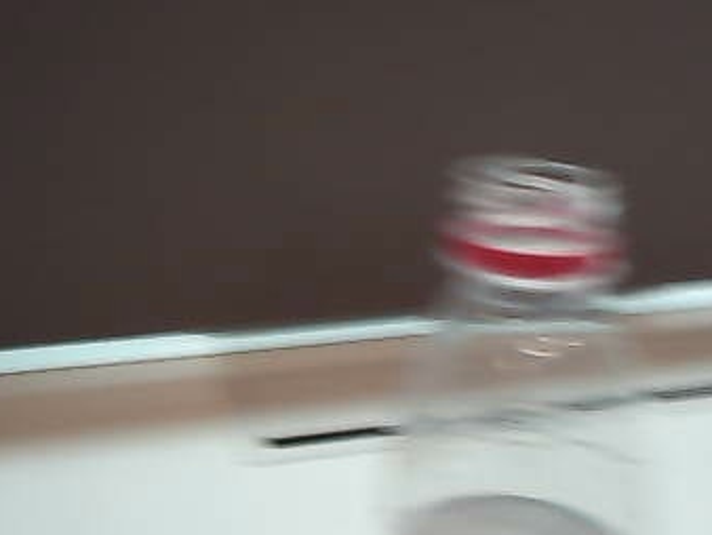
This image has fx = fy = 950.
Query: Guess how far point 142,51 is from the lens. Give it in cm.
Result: 55.2 centimeters
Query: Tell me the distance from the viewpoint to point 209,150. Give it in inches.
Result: 23.0 inches
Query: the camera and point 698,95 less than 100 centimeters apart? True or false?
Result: True
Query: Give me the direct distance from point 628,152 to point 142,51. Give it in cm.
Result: 32.7 centimeters
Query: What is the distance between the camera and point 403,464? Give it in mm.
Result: 517 millimeters
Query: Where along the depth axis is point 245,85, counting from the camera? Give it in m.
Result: 0.574 meters
